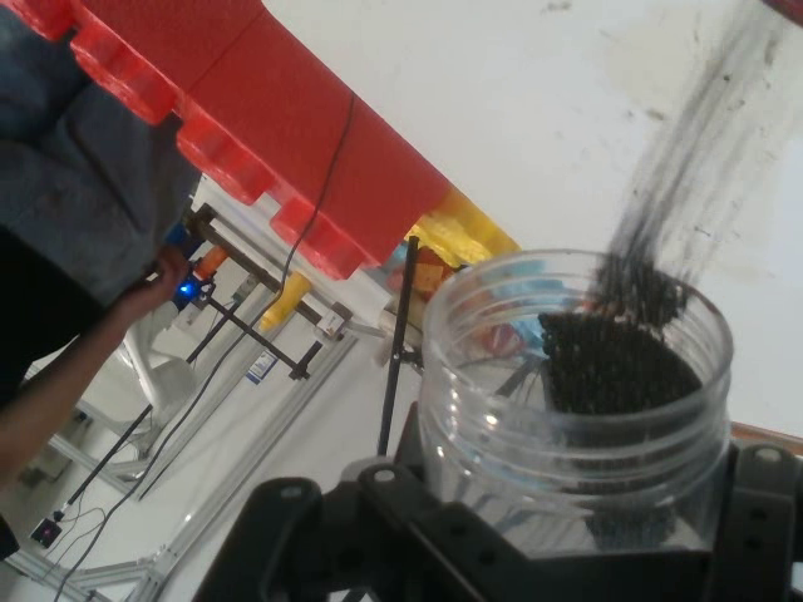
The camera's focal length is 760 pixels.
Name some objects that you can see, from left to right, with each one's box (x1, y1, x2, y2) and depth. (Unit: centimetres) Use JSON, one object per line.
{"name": "aluminum frame", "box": [5, 335, 356, 602], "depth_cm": 281.3}
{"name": "red plastic block", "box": [77, 0, 265, 90], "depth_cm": 84.3}
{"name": "aluminum frame", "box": [134, 322, 287, 500], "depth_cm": 361.9}
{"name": "red plastic block", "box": [184, 13, 351, 203], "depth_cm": 86.5}
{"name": "yellow cylinder", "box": [260, 272, 311, 331], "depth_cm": 197.2}
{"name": "red plastic block", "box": [271, 99, 450, 277], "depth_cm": 89.8}
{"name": "yellow plastic block", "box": [408, 187, 521, 267], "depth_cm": 97.7}

